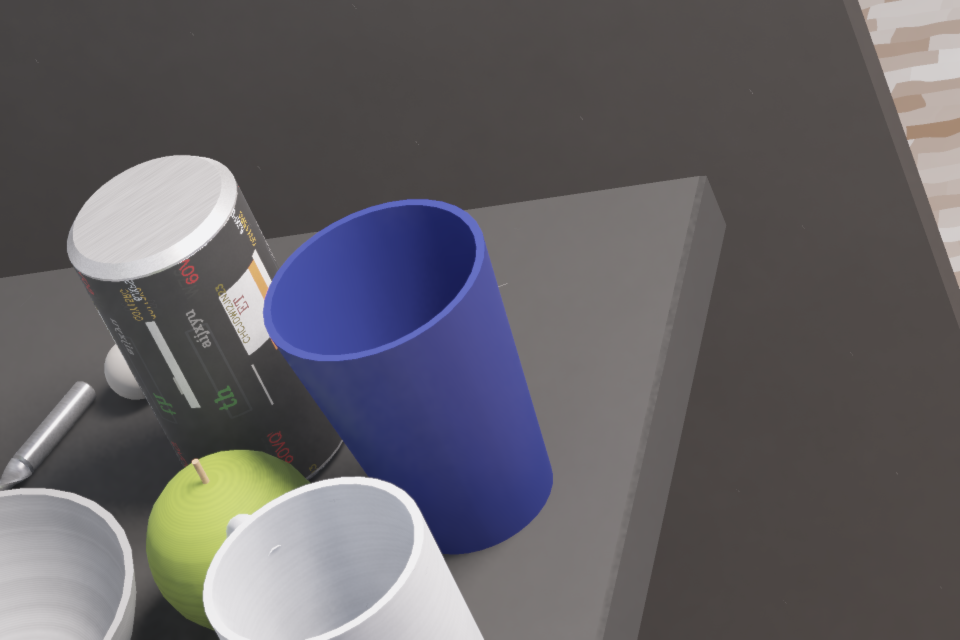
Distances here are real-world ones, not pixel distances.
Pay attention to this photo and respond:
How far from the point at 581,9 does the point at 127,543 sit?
435 mm

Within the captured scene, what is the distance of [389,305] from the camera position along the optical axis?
1307 mm

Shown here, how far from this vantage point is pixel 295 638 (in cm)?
123.0

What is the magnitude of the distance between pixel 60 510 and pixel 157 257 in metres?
0.110

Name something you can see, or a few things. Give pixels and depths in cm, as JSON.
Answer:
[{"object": "cup", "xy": [425, 384], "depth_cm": 124.0}, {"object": "mug", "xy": [335, 570], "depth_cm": 122.6}]

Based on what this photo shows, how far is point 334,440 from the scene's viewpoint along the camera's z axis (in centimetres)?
136.2

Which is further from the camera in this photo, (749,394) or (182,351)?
(749,394)

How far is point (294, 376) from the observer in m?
1.338

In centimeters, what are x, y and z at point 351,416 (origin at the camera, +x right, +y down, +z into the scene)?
(-4.4, 3.3, 125.5)

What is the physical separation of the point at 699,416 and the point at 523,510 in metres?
0.507

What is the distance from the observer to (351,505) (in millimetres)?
1207

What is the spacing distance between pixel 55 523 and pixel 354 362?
0.169 meters

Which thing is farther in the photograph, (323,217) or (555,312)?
(323,217)

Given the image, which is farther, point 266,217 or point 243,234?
point 266,217

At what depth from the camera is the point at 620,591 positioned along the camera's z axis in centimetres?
127.1

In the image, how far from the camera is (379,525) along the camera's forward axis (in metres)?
1.210

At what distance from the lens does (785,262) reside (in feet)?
5.624

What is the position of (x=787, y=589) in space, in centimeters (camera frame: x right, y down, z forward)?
(15.7, 13.8, 186.8)
